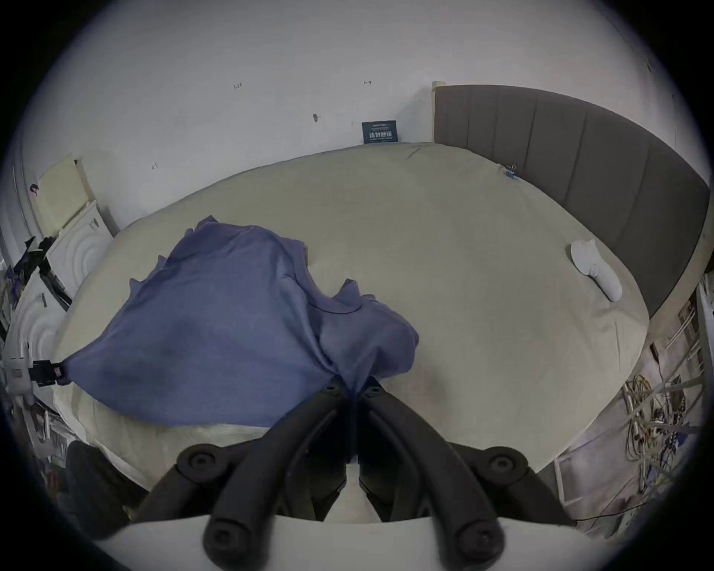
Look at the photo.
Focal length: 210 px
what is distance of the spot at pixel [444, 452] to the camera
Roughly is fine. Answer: 2 inches
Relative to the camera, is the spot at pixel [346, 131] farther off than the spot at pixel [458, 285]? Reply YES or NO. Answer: YES
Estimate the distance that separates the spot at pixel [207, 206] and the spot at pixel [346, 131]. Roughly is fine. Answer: 29 inches
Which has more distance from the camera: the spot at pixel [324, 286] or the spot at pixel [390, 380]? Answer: the spot at pixel [324, 286]
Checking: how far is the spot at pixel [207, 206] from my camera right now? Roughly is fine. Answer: 23 inches
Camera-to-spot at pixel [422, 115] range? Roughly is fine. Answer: 33 inches
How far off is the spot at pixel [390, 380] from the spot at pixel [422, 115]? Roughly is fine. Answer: 48 inches
